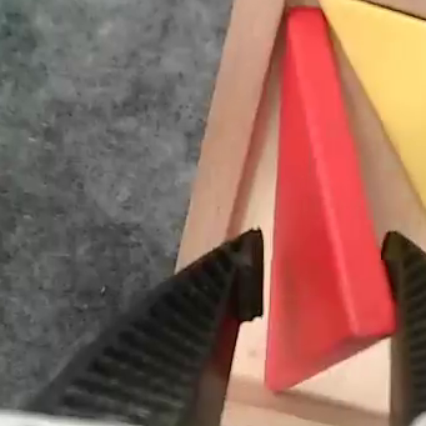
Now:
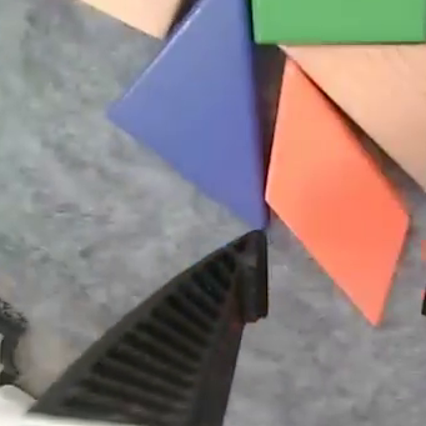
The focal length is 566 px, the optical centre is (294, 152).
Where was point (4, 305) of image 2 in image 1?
out of view
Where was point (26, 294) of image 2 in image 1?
out of view
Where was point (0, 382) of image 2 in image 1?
out of view
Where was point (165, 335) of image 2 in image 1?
on the gripper
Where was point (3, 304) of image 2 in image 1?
out of view
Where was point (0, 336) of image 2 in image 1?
out of view
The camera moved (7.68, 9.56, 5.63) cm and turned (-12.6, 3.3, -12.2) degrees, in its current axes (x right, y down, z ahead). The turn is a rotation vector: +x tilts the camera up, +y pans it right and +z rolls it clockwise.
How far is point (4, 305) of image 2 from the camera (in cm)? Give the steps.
Same point in image 1: out of view, so can't triangulate
Depth by eye ≈ 16.4 cm
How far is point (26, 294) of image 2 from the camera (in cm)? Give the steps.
Same point in image 1: out of view, so can't triangulate
Depth by eye ≈ 16.2 cm
